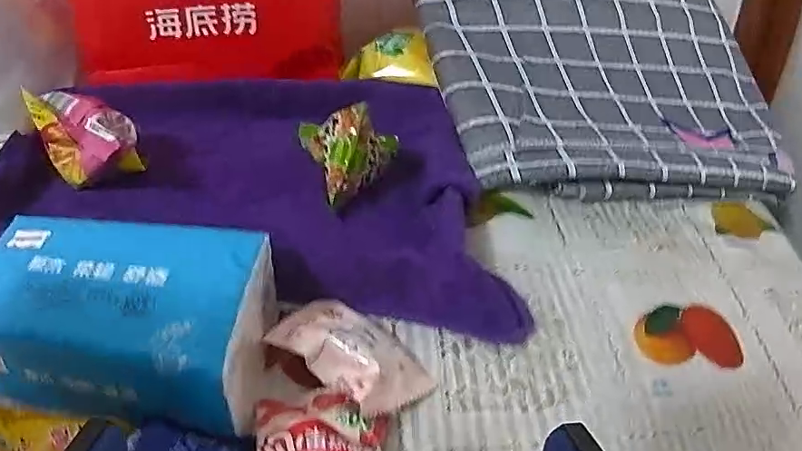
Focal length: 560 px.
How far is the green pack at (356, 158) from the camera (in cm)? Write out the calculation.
Actual size ≈ 5.2 cm
Edges: (335, 112), (369, 184)
Size in the image = √((369 - 335)² + (184 - 112)²) = 80 px
Distance = focal length × actual size / size in the image = 560 × 5.2 / 80 = 36.4 cm
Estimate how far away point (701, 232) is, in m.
0.357
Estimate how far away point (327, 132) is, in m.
0.357
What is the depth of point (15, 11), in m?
0.389
